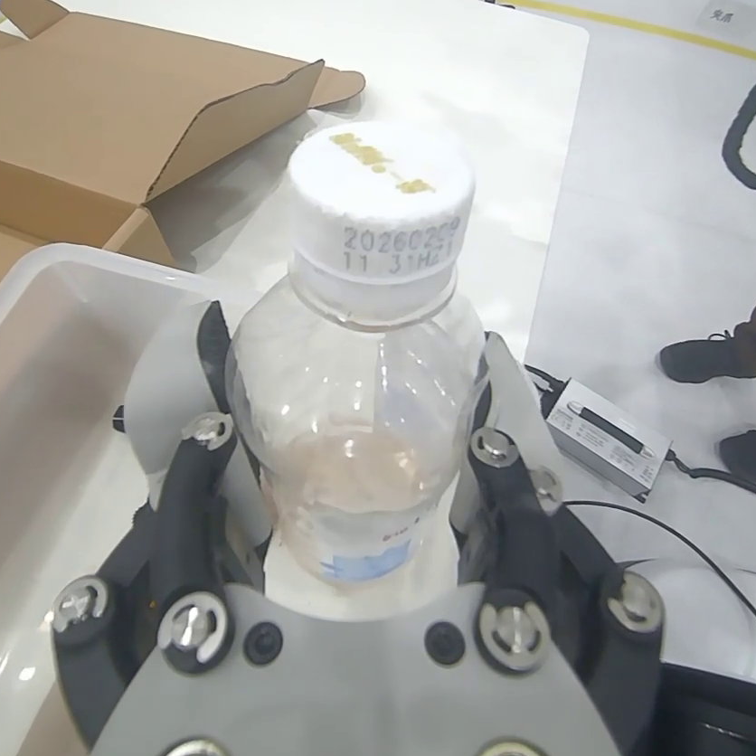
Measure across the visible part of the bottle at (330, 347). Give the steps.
True span: about 6.1 cm
Edge pixels: (235, 332), (476, 372)
Span in the image = sqrt((476 - 235)^2 + (372 - 332)^2) = 244 px
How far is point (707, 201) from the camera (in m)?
1.369
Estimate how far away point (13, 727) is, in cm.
16.4
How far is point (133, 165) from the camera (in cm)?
23.6
